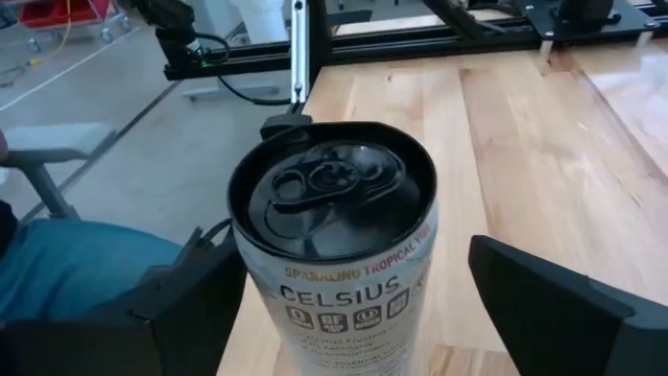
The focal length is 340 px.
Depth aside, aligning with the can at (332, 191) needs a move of 10 millimetres to the left and 25 millimetres up.
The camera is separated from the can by 87 millimetres.
